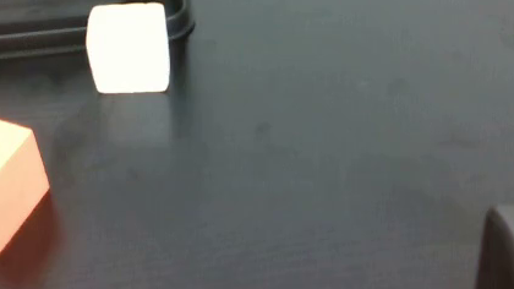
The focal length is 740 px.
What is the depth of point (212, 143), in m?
0.35
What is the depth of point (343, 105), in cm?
37.0
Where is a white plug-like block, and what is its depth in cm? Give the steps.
Pixel: (127, 44)
Edges: (126, 3), (129, 92)
Apparent span = sqrt((129 - 126)^2 + (92 - 3)^2) = 89 px
Actual span: about 4.5 cm
Depth = focal length * actual span / apparent span = 740 * 4.5 / 89 = 37.4 cm
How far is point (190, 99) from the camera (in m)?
0.37
